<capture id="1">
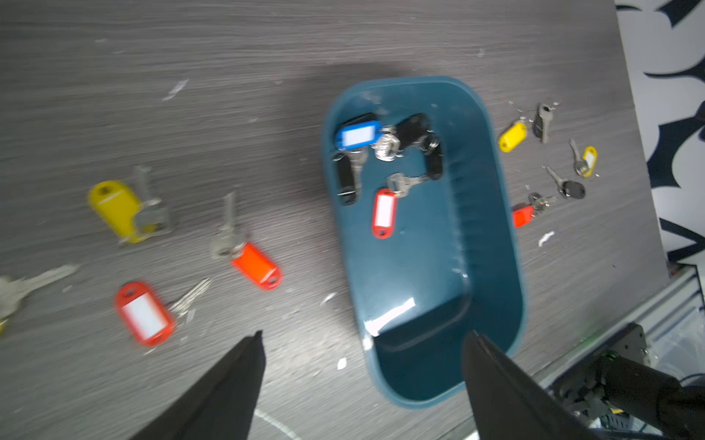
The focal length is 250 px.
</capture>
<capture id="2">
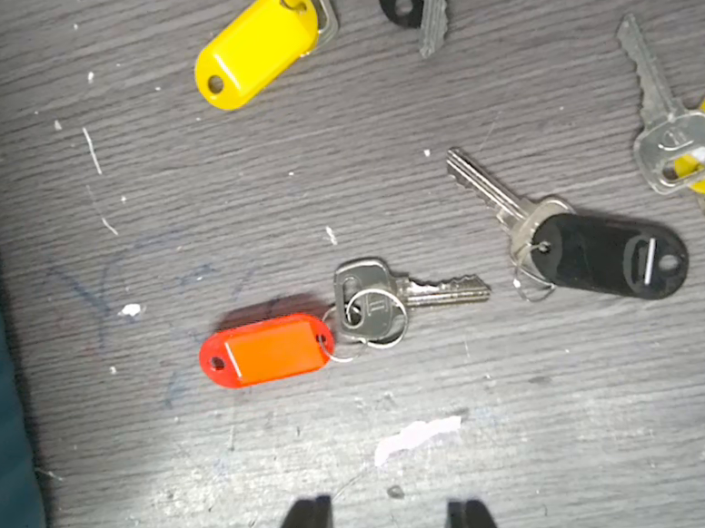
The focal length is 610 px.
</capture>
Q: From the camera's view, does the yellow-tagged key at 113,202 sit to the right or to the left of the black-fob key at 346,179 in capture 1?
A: Left
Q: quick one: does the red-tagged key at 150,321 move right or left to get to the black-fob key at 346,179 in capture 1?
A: Right
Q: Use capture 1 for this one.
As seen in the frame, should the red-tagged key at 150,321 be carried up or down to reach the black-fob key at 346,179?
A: Up
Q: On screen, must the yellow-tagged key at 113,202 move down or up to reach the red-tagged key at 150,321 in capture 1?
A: Down
